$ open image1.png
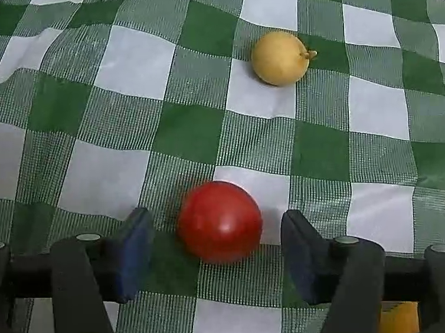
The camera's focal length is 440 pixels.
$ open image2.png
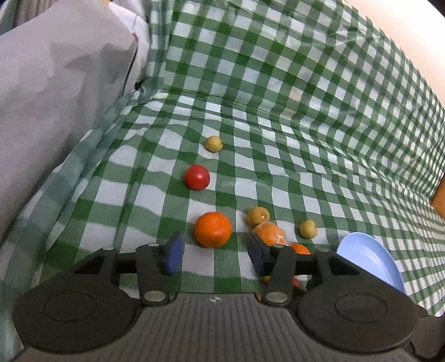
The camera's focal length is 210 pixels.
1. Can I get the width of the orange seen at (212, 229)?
Best guess: 0.038 metres.
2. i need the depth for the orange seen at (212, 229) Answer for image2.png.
Roughly 0.195 metres.
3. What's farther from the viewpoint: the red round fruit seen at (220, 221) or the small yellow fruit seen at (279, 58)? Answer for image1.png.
My answer is the small yellow fruit.
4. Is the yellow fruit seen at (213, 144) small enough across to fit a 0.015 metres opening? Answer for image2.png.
nope
